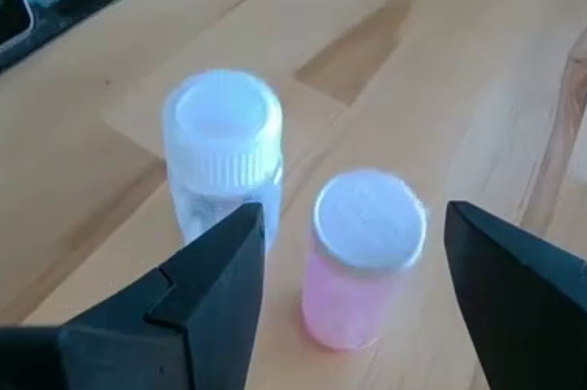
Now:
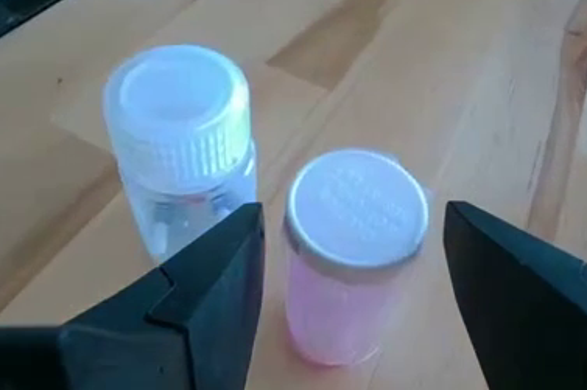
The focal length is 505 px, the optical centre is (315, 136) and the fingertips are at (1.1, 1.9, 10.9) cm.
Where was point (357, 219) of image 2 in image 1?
[367, 229]
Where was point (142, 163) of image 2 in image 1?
[191, 171]
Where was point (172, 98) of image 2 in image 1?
[218, 120]
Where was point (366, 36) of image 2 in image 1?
[383, 55]
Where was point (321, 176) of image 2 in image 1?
[340, 193]
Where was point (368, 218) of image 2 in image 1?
[376, 229]
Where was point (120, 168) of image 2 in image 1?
[169, 171]
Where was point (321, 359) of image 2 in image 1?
[331, 343]
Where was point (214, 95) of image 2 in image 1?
[253, 119]
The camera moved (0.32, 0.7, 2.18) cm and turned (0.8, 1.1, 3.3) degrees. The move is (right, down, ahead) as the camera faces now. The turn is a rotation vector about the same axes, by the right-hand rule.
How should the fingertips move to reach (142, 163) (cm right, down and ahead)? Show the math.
In image 1: (191, 171)
Lens distortion: small
Without the rotation = (191, 171) rotated by (-0.8, -1.1, -3.3) degrees = (183, 186)
Shift in x = 183 - 142 = 41 px
Pixels from centre = 183 - 315 = -132 px
Depth = (focal length * move right - pixels from centre * move ahead) / shift = (505 * 0.32 - (-132) * 2.18) / 41 = (161.6 - (-287.76)) / 41 = 449.36 / 41 = 11.0 cm
Right of the camera = (x - centre x) * depth / focal length = (142 - 315) * 11.0 / 505 = -3.8 cm
Down from the camera = (y - centre y) * depth / focal length = (163 - 136) * 11.0 / 505 = 0.6 cm
Offset = (right, down, depth) - fingertips = (-3.8, 0.6, 11.0) - (1.1, 1.9, 10.9) = (-4.9, -1.3, 0.1) cm
Is that point where the fingertips would close? maybe
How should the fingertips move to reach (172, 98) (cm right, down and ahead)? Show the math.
In image 1: (218, 120)
Lens distortion: small
Without the rotation = (218, 120) rotated by (-0.8, -1.1, -3.3) degrees = (207, 133)
Shift in x = 207 - 172 = 35 px
Pixels from centre = 207 - 315 = -108 px
Depth = (focal length * move right - pixels from centre * move ahead) / shift = (505 * 0.32 - (-108) * 2.18) / 35 = (161.6 - (-235.44)) / 35 = 397.04 / 35 = 11.3 cm
Right of the camera = (x - centre x) * depth / focal length = (172 - 315) * 11.3 / 505 = -3.2 cm
Down from the camera = (y - centre y) * depth / focal length = (98 - 136) * 11.3 / 505 = -0.9 cm
Offset = (right, down, depth) - fingertips = (-3.2, -0.9, 11.3) - (1.1, 1.9, 10.9) = (-4.3, -2.8, 0.4) cm
Is that point where the fingertips would close? no
